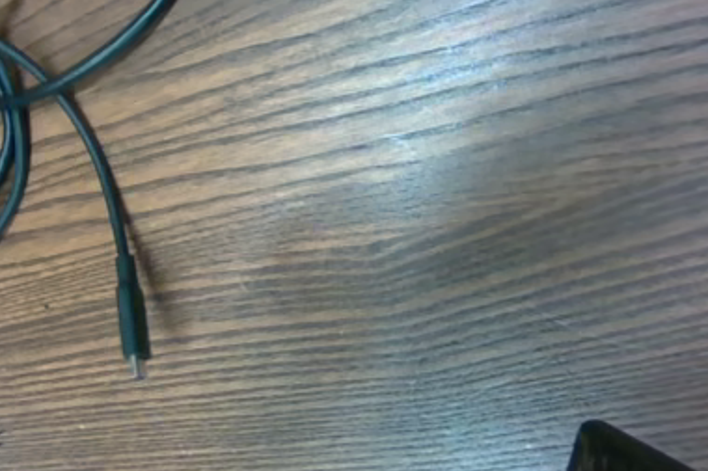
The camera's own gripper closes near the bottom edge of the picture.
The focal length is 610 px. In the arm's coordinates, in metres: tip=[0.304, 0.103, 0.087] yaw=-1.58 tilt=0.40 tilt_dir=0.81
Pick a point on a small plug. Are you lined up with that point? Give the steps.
Small plug: pixel (131, 304)
Spot straight below the gripper: (373, 294)
Gap right in the picture ≈ -0.083 m
Gap up in the picture ≈ -0.009 m
Picture right, in the arm's axes = (cos(yaw), sin(yaw)) = (cos(-1.58), sin(-1.58)) = (-0.009, -1.000)
Picture up, in the arm's axes = (-sin(yaw), cos(yaw)) = (1.000, -0.009)
Move = gap right * picture right + gap up * picture up = -0.083 * (-0.009, -1.000) + (-0.009) * (1.000, -0.009) = (-0.008, 0.083) m
Target = tip + move = (0.304, 0.103) + (-0.008, 0.083) = (0.296, 0.186) m
Distance to move = sqrt((-0.008)^2 + 0.083^2) = 0.083 m
Lined up (within 0.02 m)? 0.083 >= 0.02, so no
